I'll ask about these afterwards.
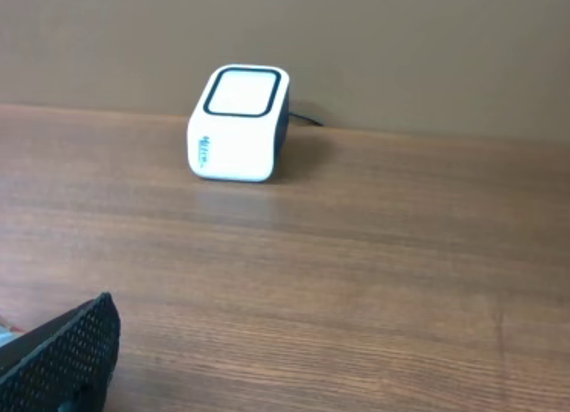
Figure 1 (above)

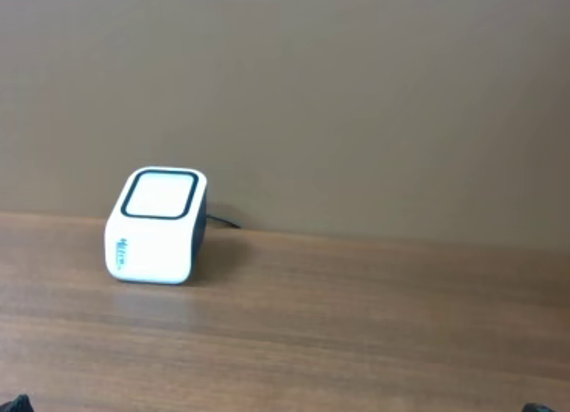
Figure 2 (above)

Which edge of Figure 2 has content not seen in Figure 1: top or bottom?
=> Top.
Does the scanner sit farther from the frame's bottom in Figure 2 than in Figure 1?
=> No.
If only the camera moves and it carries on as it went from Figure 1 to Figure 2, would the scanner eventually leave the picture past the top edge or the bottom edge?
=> The bottom edge.
